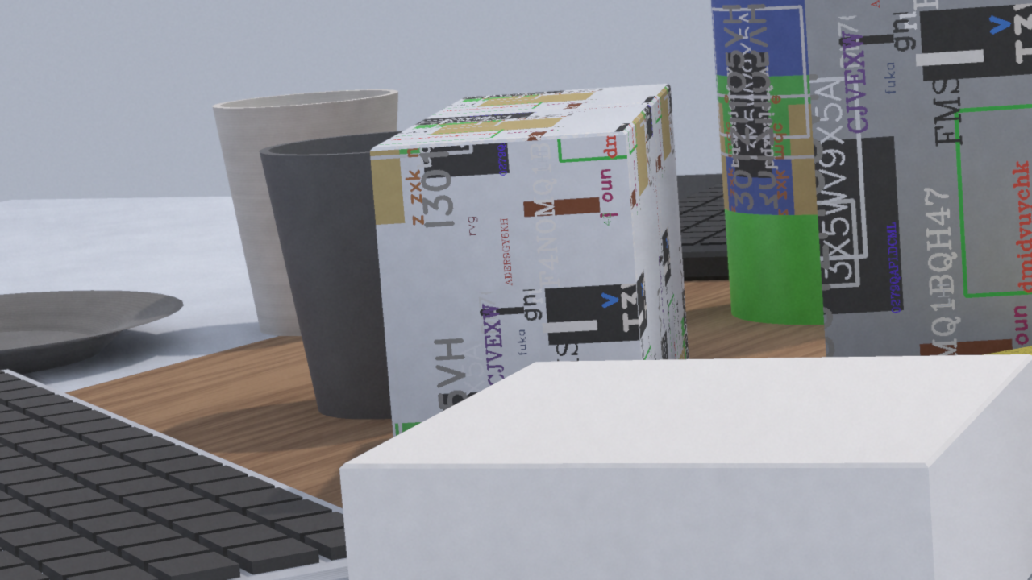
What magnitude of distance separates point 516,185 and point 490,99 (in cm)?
15.0

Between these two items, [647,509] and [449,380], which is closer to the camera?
[647,509]

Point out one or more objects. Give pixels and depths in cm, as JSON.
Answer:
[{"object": "box", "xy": [526, 240], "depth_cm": 69.5}]

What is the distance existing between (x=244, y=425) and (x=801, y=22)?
25.4cm

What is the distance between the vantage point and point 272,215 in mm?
1061

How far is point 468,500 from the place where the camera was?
1.827ft

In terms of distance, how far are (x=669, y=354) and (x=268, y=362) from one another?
262mm

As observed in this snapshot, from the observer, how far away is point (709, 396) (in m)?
0.61

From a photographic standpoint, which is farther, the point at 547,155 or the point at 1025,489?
the point at 547,155

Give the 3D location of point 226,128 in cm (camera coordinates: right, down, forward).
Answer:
(-11.0, -6.2, 106.5)

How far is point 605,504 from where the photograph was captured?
0.55 metres

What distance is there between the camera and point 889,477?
0.53 metres

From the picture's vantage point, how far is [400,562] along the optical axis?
564 millimetres

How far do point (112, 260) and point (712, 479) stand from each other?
86.5cm

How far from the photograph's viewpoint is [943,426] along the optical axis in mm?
557

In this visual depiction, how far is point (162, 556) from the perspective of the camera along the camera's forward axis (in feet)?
2.08

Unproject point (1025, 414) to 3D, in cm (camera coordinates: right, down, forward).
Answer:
(11.3, 2.8, 62.1)

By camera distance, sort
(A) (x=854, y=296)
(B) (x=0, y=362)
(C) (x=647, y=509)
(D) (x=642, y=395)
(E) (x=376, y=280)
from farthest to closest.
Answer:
(B) (x=0, y=362) > (E) (x=376, y=280) > (A) (x=854, y=296) > (D) (x=642, y=395) > (C) (x=647, y=509)
